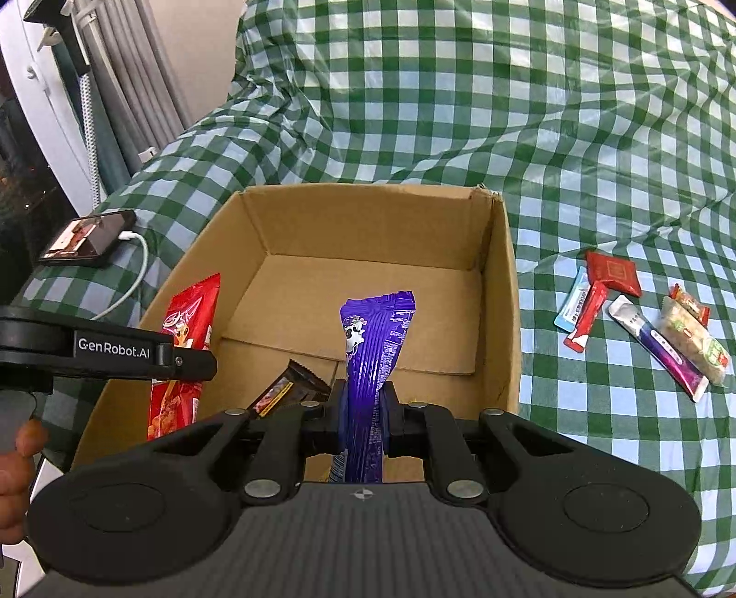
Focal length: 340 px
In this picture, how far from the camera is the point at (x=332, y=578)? 3.6cm
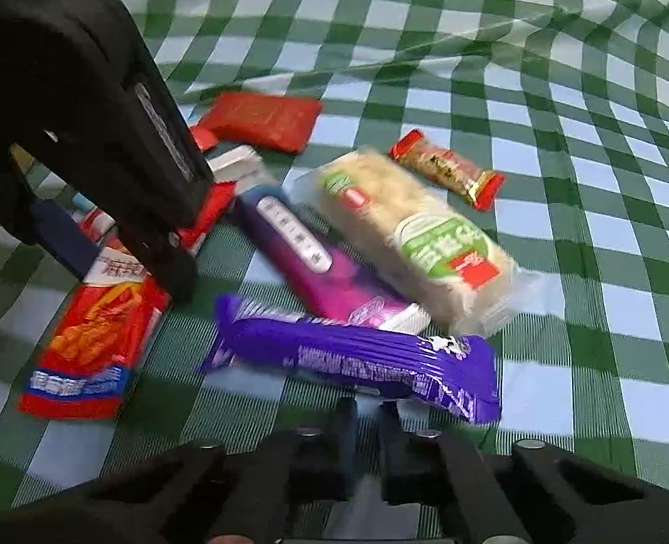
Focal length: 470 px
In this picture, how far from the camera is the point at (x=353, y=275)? 20.3cm
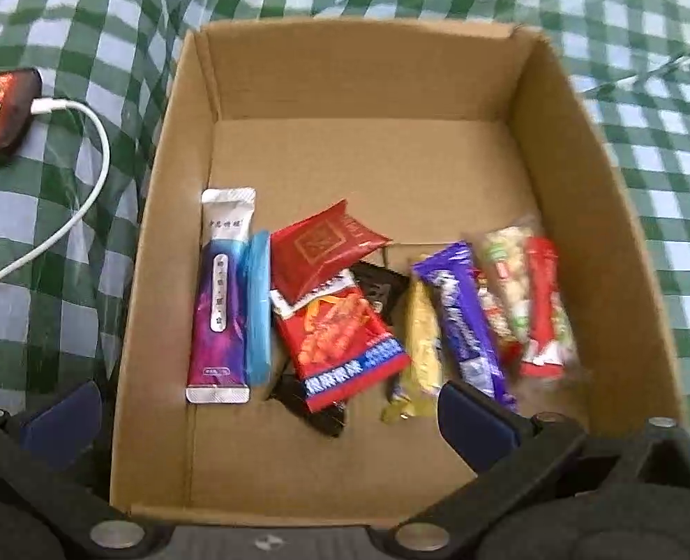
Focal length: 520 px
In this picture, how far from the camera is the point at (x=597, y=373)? 30.8cm
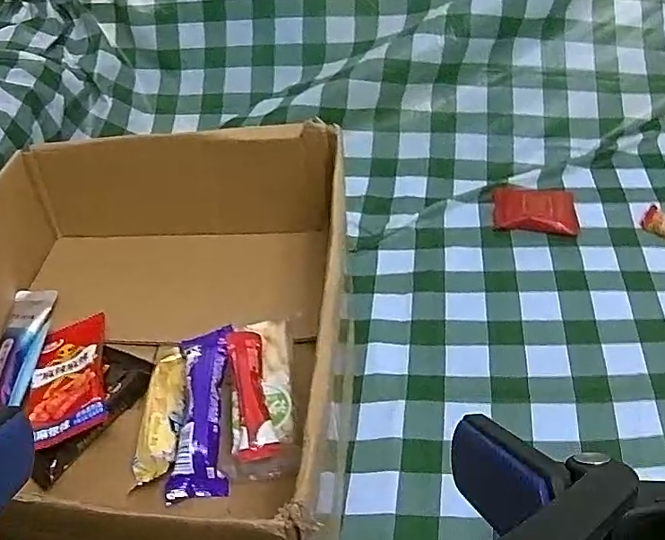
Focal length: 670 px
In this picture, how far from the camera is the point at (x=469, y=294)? 53.9cm
